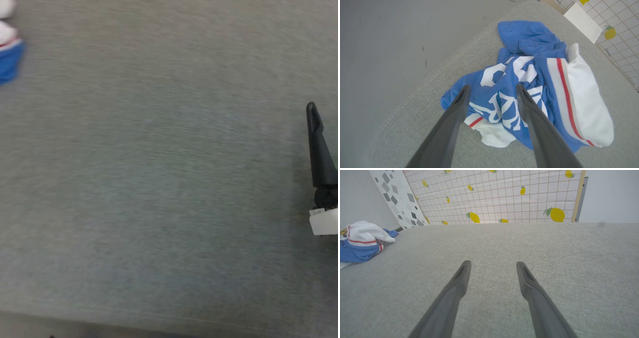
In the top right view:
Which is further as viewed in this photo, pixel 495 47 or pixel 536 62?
pixel 495 47

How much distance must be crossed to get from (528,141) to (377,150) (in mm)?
239

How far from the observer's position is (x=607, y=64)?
0.825 ft

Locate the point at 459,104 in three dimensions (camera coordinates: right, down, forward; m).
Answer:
(-0.021, 0.018, 0.081)

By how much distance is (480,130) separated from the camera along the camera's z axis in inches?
6.19

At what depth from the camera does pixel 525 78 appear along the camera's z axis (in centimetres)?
14.8

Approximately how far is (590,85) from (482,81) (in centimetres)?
13.5

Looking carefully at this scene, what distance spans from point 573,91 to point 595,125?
0.052 m

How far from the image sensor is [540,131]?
6.3cm

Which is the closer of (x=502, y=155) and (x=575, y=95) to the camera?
(x=575, y=95)

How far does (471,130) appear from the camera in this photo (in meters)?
0.180

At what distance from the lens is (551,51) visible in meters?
0.153

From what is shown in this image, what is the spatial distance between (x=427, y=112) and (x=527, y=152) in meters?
0.175

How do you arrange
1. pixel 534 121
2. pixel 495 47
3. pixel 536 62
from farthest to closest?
pixel 495 47
pixel 536 62
pixel 534 121

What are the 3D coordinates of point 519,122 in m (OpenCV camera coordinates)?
(0.035, 0.050, 0.131)

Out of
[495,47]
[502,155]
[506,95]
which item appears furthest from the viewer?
[495,47]

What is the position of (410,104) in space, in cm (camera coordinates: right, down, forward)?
(-13.5, 4.3, 19.1)

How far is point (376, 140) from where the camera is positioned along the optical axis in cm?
17.7

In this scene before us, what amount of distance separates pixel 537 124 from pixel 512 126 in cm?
6.6

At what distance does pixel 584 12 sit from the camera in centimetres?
59.3

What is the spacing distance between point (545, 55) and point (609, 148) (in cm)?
21.8

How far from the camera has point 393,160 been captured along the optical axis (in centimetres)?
16.7

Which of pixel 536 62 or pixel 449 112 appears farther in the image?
pixel 536 62
